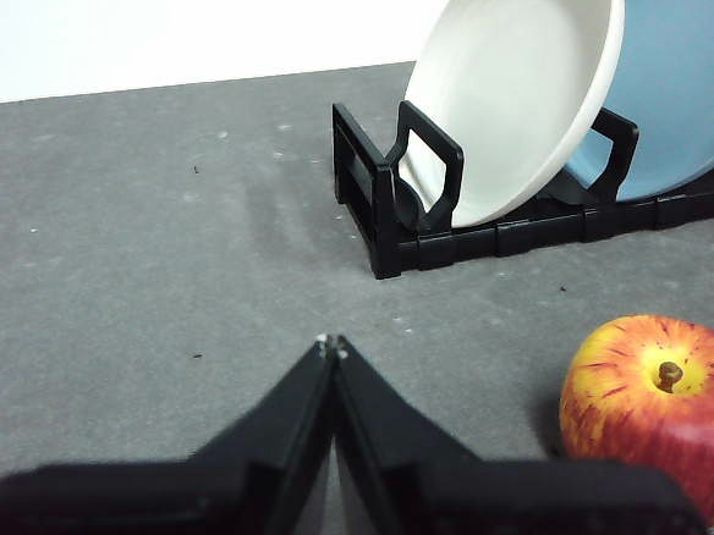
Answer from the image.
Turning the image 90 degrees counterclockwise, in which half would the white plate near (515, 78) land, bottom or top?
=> top
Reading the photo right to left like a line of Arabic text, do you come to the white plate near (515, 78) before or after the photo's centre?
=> before
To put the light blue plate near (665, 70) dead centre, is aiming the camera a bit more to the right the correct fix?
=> yes
